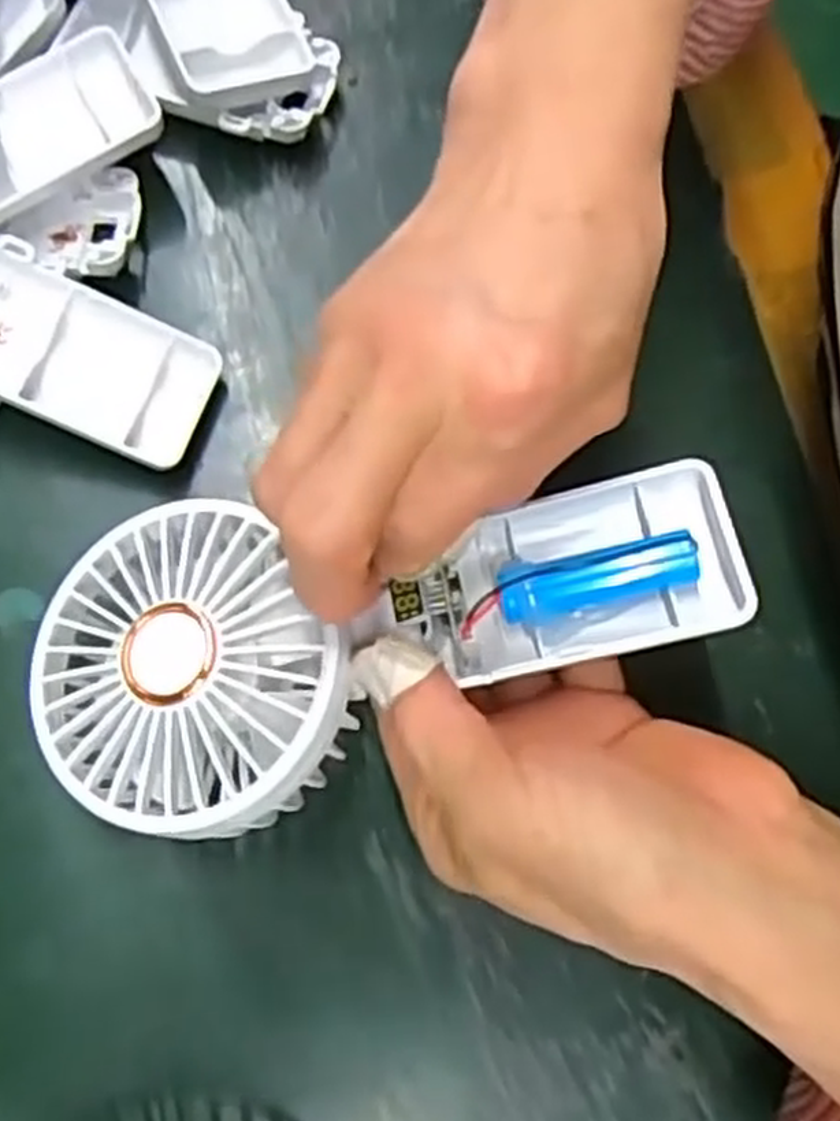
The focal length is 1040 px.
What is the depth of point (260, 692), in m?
0.255
